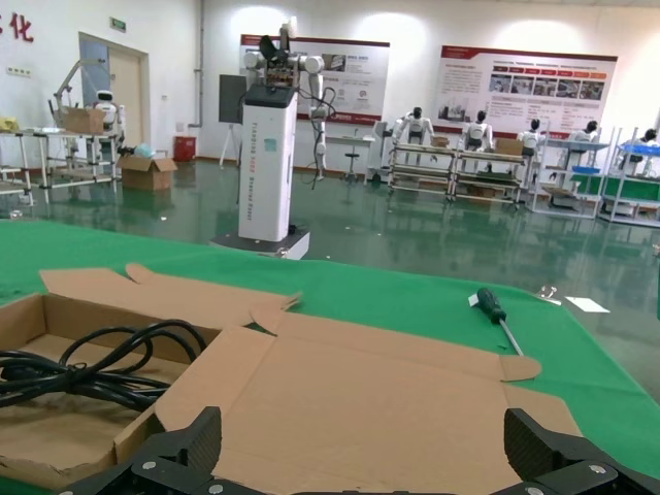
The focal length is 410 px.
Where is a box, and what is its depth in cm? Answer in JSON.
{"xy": [145, 174], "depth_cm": 511.2}
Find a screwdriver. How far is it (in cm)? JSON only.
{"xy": [489, 304], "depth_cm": 65.6}
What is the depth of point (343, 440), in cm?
32.3
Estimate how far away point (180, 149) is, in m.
6.648
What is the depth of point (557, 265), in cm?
365.3
